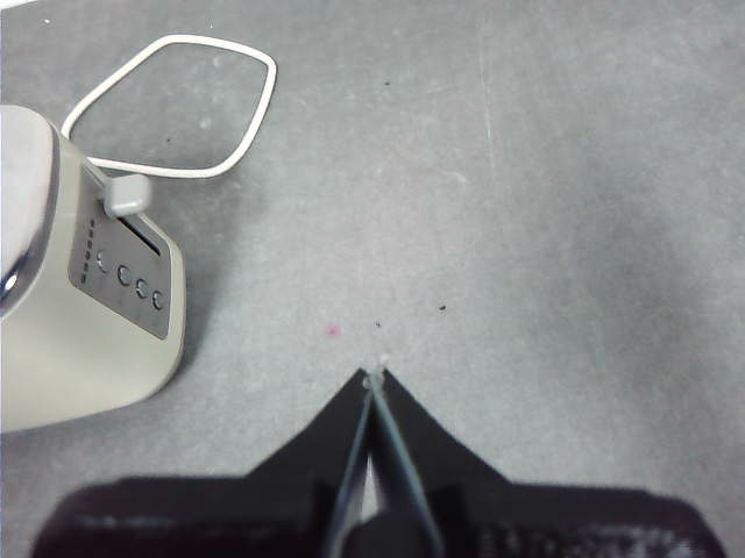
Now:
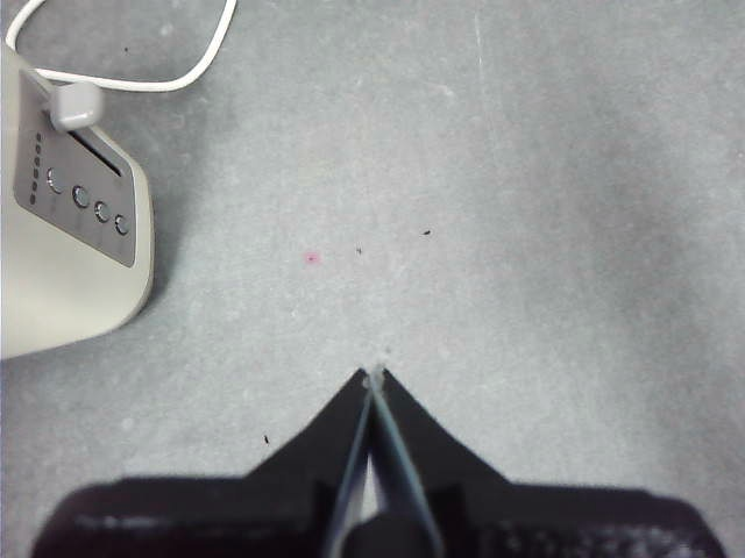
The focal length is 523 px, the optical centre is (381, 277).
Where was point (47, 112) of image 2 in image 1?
[101, 200]
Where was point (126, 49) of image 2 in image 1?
[168, 139]
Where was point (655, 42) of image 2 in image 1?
[654, 133]
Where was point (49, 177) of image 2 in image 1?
[98, 258]
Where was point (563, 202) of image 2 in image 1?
[573, 281]
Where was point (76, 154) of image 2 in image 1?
[122, 236]
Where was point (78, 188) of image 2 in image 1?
[122, 268]
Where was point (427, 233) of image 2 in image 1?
[443, 308]
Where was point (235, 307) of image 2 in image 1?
[259, 378]
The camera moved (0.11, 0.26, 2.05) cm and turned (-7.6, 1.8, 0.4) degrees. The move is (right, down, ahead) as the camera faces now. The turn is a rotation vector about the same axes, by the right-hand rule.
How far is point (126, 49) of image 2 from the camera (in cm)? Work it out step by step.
In image 1: (168, 139)
Lens distortion: small
Corrected for the turn = (168, 139) rotated by (7.6, -1.8, -0.4) degrees = (137, 61)
Shift in y = 61 - 49 = 12 px
Pixels from centre = 61 - 277 = -216 px
Depth = (focal length × move down - pixels from centre × move ahead) / shift = (523 × 0.26 - (-216) × 2.05) / 12 = (135.98 - (-442.8)) / 12 = 578.78 / 12 = 48.2 cm
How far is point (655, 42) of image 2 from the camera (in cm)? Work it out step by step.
In image 1: (654, 133)
Lens distortion: small
Corrected for the turn = (654, 133) rotated by (7.6, -1.8, -0.4) degrees = (644, 56)
Shift in y = 56 - 42 = 14 px
Pixels from centre = 56 - 277 = -221 px
Depth = (focal length × move down - pixels from centre × move ahead) / shift = (523 × 0.26 - (-221) × 2.05) / 14 = (135.98 - (-453.05)) / 14 = 589.03 / 14 = 42.1 cm
